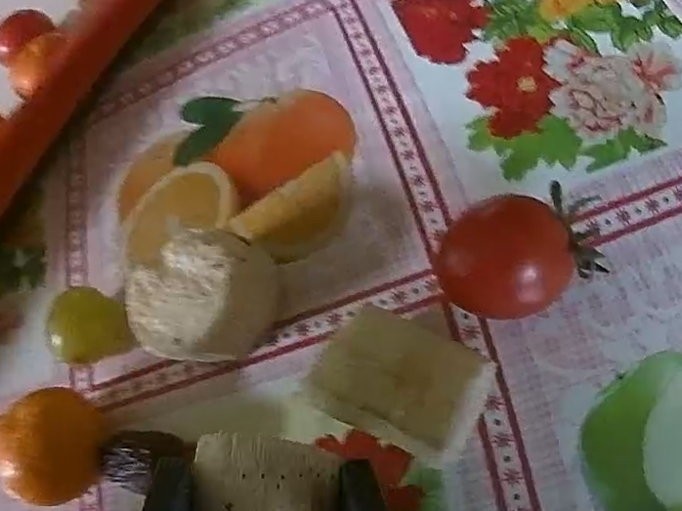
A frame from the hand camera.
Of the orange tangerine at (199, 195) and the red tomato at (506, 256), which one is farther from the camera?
orange tangerine
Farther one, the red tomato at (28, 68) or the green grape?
red tomato
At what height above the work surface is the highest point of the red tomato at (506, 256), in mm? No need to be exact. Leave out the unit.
25
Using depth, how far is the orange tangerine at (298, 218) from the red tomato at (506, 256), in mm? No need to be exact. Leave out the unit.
71
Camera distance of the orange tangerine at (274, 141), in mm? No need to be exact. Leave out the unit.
190
